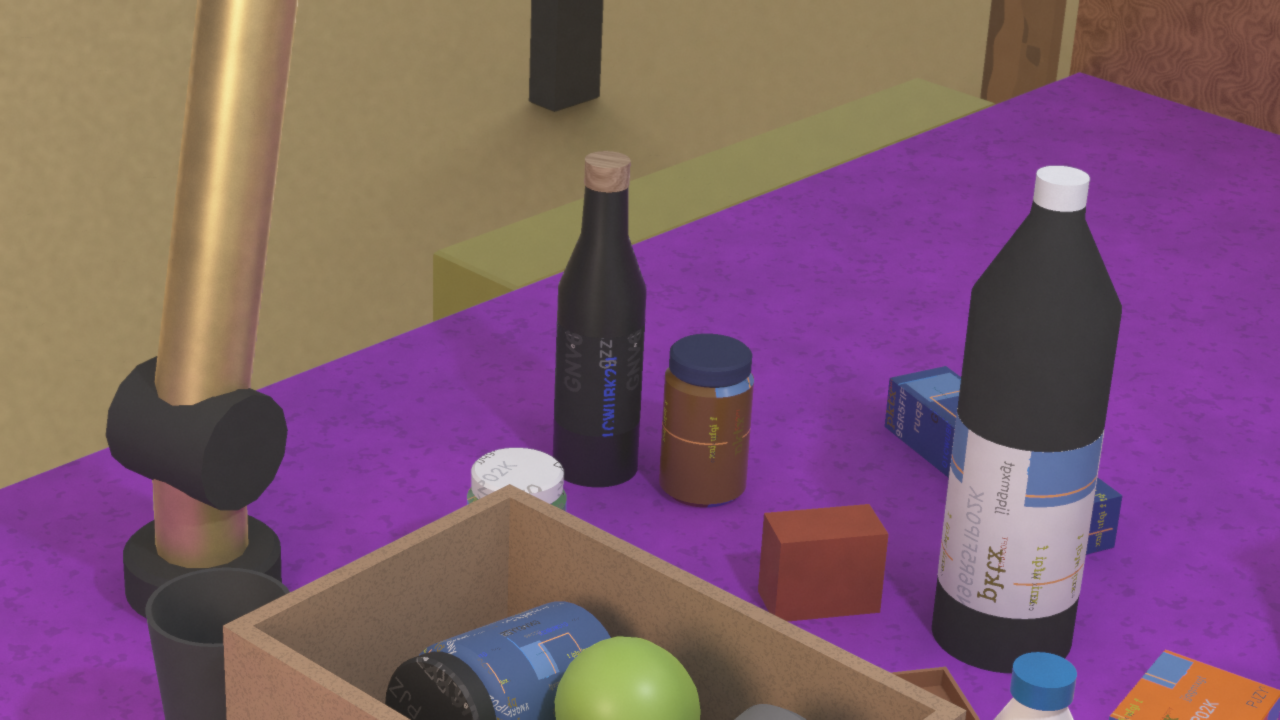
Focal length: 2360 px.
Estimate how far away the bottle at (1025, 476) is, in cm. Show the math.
True span ≈ 31.8 cm
Endpoints: (1002, 672), (1062, 166)
Span in the image = √((1062 − 1002)² + (672 − 166)²) = 510 px
Distance from the camera = focal length × true span / span in the image = 2360 × 31.8 / 510 = 147.2 cm
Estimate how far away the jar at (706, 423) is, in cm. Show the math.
True span ≈ 11.7 cm
Endpoints: (702, 506), (711, 334)
Span in the image = √((711 − 702)² + (506 − 334)²) = 172 px
Distance from the camera = focal length × true span / span in the image = 2360 × 11.7 / 172 = 160.5 cm
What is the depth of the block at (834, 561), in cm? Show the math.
True span ≈ 7.9 cm
Endpoints: (760, 568), (885, 557)
Span in the image = √((885 − 760)² + (568 − 557)²) = 125 px
Distance from the camera = focal length × true span / span in the image = 2360 × 7.9 / 125 = 149.2 cm
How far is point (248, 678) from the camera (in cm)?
114.9
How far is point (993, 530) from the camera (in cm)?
140.7
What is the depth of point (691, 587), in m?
1.20
